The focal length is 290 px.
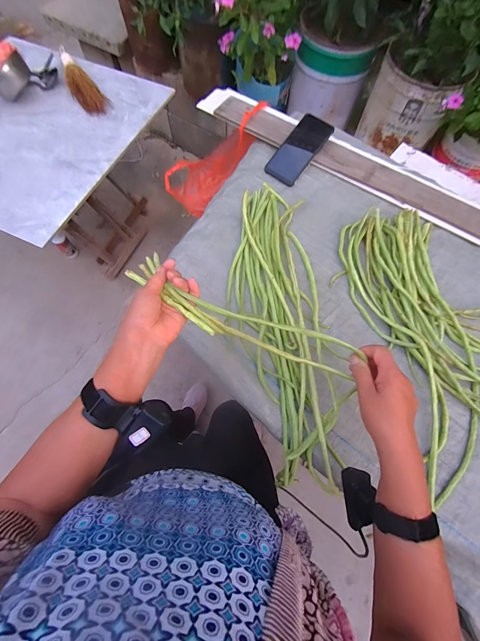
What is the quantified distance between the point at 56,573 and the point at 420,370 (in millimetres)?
554

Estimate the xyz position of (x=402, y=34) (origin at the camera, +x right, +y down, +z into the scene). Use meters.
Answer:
(0.484, -0.851, 0.861)

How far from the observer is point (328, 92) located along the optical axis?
1.056m

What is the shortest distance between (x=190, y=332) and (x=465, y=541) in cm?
54.1

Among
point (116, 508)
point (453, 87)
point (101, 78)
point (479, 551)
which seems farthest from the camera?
point (101, 78)

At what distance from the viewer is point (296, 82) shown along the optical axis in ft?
3.604

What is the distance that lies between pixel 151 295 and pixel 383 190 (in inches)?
22.38

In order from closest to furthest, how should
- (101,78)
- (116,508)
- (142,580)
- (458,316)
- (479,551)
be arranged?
(142,580) → (116,508) → (479,551) → (458,316) → (101,78)

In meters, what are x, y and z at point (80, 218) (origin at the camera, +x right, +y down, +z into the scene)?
(-0.769, -0.493, 1.399)

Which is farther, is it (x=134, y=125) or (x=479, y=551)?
(x=134, y=125)

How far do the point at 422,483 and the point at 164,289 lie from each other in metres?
0.393

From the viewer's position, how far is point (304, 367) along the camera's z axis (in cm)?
48.7

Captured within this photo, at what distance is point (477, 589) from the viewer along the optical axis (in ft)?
1.441

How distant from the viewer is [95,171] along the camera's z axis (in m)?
0.947

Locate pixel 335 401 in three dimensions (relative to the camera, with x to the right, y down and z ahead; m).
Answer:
(0.145, 0.124, 0.441)

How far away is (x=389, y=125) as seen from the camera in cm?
99.7

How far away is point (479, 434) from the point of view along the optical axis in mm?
484

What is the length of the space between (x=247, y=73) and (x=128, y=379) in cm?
128.7

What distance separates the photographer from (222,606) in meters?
0.202

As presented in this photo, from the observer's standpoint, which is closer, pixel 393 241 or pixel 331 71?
pixel 393 241

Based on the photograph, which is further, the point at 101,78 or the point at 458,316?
the point at 101,78

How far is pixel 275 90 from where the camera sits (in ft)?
3.816

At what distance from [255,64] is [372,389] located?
131.3cm
